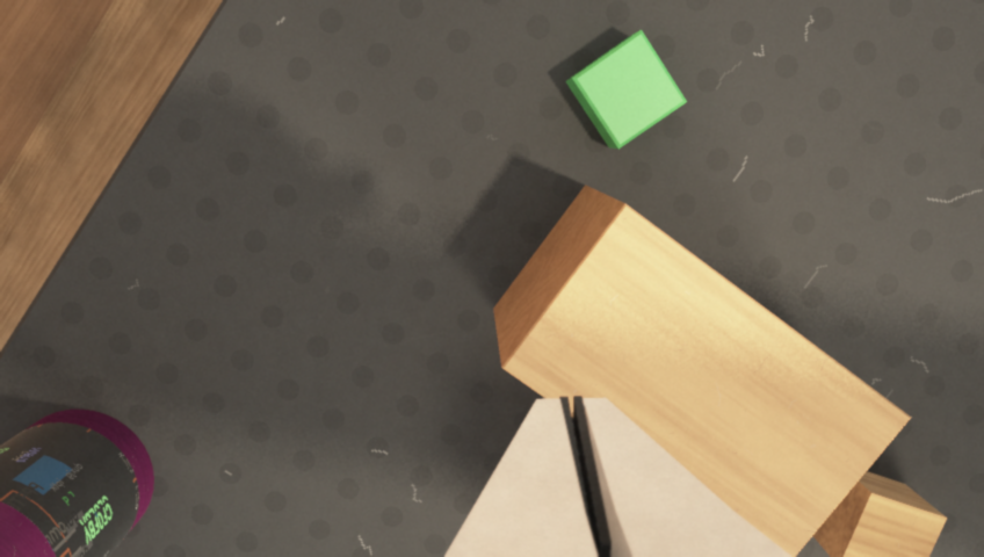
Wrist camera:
[request] What lateral offset separates the spot at pixel x=34, y=427 from the gripper's fingertips, in metres? Return JSON. Use signs: + is right.
[reply] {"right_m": -0.165}
[request] To center the gripper on the block near x=692, y=368, go left or right? Return JSON.
[reply] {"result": "right"}
[request] left or right of the gripper, the spot at pixel x=404, y=272? Return JSON.
[reply] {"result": "left"}
[request] Would you say the block near x=626, y=91 is left or right of the gripper? Return JSON.
[reply] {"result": "right"}
[request] I need to point straight at the block near x=881, y=521. How much left/right, how much up/down, in metres? Return JSON. Use signs: + is right and up.
[reply] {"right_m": 0.124, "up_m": -0.129}
[request] The block near x=626, y=91 — how far ahead of the fingertips along the approach axis, in metres? Return JSON.
[reply] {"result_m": 0.181}
